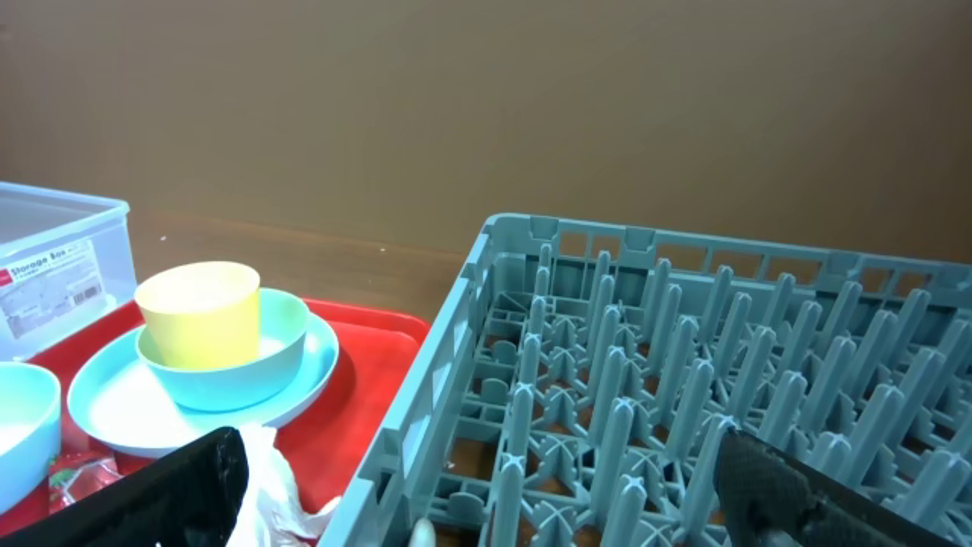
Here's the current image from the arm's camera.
(1) Would turning the camera right swing it toward or away from the small light blue bowl near (x=217, y=389)?
Solution: away from
(2) Is there more horizontal room between the smaller light blue bowl near (x=28, y=382) and the left edge of the photo than between it and the right edge?
Solution: no
